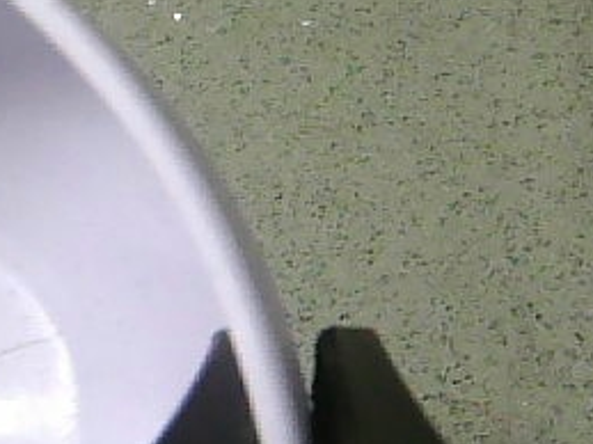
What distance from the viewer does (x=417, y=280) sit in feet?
1.552

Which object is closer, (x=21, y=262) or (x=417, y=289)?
(x=21, y=262)

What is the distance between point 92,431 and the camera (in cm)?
16.8

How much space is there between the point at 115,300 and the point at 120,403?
0.015 m

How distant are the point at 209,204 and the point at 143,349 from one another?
5.9 cm

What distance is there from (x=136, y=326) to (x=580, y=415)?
295 millimetres

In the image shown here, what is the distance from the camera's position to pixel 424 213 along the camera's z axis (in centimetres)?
49.2

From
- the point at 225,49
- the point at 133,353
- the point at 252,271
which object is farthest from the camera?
the point at 225,49

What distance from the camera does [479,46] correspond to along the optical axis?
539 mm

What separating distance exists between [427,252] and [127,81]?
38.0 cm

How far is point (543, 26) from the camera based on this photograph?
0.537 metres

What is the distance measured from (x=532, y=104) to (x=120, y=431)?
14.98 inches

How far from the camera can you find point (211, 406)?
10.0 centimetres

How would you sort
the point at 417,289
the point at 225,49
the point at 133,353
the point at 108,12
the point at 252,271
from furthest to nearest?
the point at 108,12 > the point at 225,49 > the point at 417,289 > the point at 133,353 > the point at 252,271

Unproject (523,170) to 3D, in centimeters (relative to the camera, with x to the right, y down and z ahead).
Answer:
(9.8, -2.2, 49.2)

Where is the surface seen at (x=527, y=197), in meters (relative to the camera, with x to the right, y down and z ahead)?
(0.098, -0.010, 0.483)

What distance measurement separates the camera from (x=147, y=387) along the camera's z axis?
0.160 metres

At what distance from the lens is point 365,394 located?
102 millimetres

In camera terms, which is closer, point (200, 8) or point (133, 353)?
point (133, 353)

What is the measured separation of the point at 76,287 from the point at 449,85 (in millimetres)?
387

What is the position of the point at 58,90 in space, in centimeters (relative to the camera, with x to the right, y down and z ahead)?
(-3.1, -1.7, 14.8)

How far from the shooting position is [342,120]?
1.753 feet
